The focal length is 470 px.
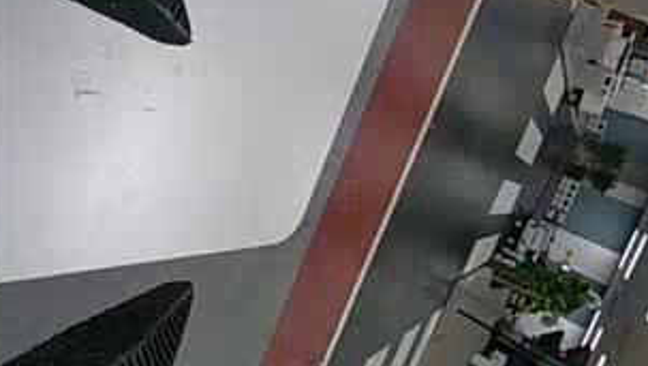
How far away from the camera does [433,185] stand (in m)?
3.670

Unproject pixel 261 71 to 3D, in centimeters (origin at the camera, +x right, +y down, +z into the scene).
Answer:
(-5.7, -10.5, 44.1)

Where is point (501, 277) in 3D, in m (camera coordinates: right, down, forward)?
(3.165, 1.676, 8.042)

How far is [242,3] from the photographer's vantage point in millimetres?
389

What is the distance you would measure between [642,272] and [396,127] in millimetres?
8754

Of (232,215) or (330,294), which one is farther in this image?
(330,294)

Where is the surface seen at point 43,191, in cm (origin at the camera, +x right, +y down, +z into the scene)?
(-18.4, 0.5, 33.0)

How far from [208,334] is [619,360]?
8286 millimetres

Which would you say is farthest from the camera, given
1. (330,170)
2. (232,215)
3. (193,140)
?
(330,170)

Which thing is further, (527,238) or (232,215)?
(527,238)

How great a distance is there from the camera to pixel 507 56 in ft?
12.990

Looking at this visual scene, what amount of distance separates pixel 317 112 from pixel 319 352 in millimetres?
2894

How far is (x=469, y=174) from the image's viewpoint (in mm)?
4489

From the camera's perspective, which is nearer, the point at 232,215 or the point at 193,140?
the point at 193,140

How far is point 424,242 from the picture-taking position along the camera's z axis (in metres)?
4.145

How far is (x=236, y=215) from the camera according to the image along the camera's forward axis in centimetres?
50.2

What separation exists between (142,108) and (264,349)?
234.8 cm

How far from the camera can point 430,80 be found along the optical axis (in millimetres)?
2817

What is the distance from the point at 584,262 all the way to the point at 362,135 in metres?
12.690

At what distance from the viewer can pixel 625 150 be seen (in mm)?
11823

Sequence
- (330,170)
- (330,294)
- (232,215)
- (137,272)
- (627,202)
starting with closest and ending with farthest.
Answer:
(232,215) → (137,272) → (330,170) → (330,294) → (627,202)

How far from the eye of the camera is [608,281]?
12.156 m

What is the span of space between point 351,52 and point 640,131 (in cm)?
1400.9
